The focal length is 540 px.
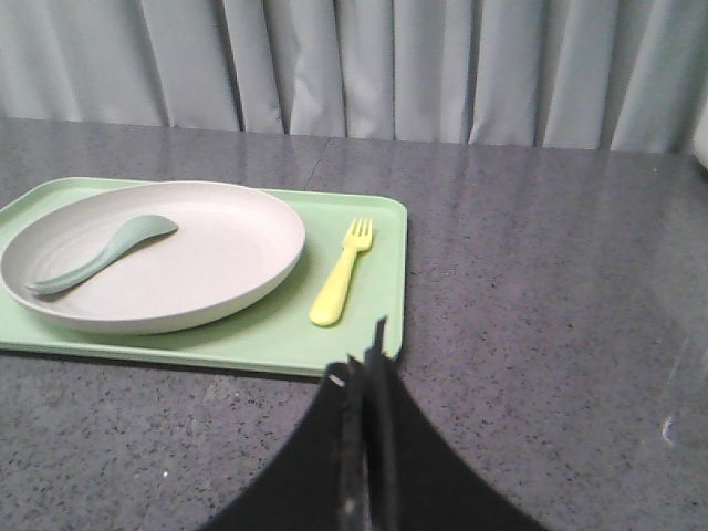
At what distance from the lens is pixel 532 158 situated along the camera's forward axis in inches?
27.79

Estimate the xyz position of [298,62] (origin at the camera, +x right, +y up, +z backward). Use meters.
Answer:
(-0.071, 0.257, -0.740)

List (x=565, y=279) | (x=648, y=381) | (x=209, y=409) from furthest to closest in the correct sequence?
(x=565, y=279) > (x=648, y=381) > (x=209, y=409)

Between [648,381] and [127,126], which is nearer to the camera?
[648,381]

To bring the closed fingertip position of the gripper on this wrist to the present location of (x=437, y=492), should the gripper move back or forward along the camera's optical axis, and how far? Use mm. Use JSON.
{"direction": "back", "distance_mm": 49}

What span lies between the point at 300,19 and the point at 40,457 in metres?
0.593

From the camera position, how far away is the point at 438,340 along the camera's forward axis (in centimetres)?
37.7

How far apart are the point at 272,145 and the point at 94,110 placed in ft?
0.953

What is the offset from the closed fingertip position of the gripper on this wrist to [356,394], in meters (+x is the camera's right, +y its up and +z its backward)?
(-0.002, 0.007, 0.020)

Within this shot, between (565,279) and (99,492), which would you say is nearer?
(99,492)

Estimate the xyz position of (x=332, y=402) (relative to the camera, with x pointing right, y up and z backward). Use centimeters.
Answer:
(-0.3, -2.5, -9.3)

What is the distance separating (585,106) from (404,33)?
26.0 cm

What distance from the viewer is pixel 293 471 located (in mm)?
74

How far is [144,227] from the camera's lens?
469 mm

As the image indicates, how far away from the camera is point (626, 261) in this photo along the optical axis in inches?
18.86

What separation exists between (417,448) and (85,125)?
820 mm

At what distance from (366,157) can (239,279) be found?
0.323 metres

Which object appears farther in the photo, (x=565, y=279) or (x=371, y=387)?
(x=565, y=279)

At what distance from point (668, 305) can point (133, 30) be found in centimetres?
71.2

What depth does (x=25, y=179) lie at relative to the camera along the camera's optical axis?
0.601 m

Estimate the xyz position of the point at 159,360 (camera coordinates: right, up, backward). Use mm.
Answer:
(-118, -66, -339)

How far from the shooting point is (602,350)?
373 mm

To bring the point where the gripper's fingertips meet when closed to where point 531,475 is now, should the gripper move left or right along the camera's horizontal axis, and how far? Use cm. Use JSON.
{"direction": "right", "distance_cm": 9.1}

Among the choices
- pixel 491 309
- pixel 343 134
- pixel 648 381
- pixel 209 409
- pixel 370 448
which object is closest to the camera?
pixel 370 448

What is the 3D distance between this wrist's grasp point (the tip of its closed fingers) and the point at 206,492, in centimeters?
19.2

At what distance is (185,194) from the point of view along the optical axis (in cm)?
52.4

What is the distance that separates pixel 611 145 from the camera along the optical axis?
754mm
